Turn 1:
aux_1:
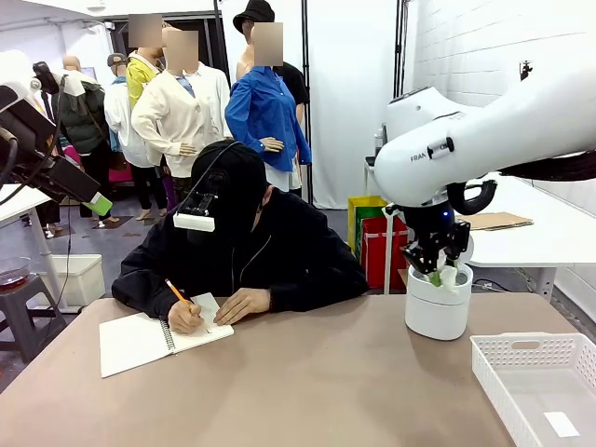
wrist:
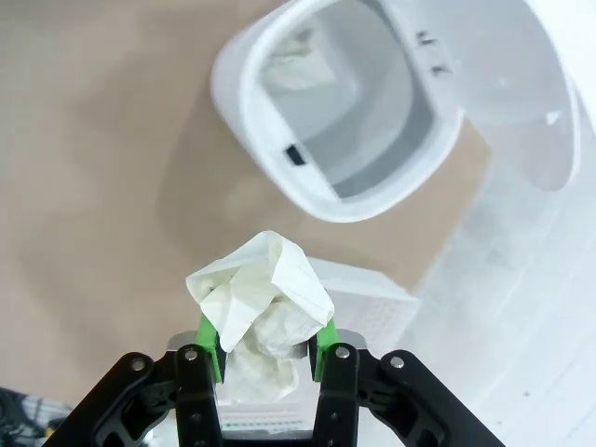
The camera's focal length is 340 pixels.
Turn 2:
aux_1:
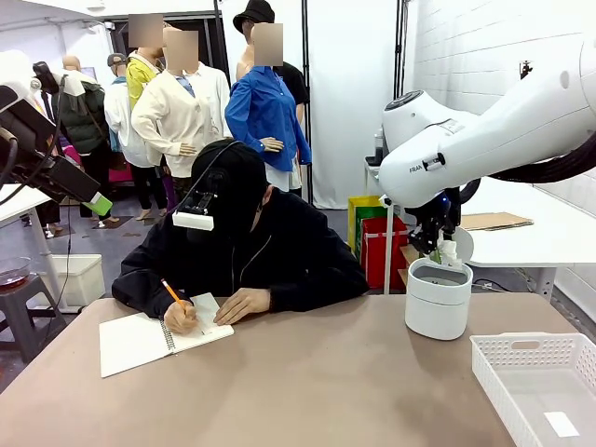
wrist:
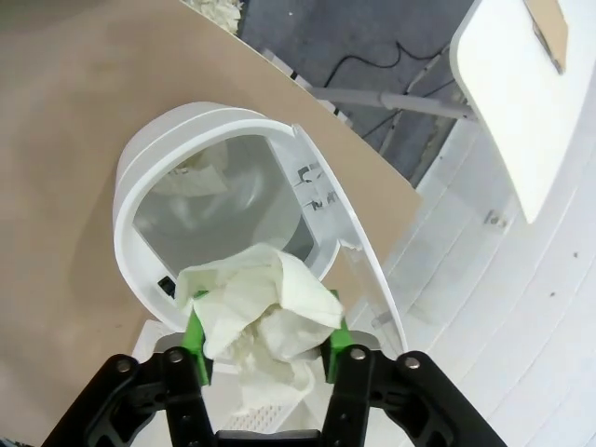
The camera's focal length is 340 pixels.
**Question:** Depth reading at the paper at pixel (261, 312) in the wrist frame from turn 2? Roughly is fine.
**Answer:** 0.11 m.

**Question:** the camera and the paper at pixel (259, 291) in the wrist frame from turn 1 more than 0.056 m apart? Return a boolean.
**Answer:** True

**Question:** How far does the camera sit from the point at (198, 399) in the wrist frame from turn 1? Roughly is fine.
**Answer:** The point at (198, 399) in the wrist frame from turn 1 sits about 0.08 m away.

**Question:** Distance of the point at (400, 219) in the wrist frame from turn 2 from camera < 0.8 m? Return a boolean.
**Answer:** True

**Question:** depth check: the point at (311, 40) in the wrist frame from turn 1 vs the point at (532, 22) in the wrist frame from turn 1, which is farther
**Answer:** The point at (311, 40) in the wrist frame from turn 1 is farther.

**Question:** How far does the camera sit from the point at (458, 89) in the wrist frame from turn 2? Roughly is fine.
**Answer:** 1.69 m.

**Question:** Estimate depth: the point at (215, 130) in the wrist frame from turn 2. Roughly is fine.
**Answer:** 0.16 m from the camera.

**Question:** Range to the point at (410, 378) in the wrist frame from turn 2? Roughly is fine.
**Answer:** Close to 0.09 m.

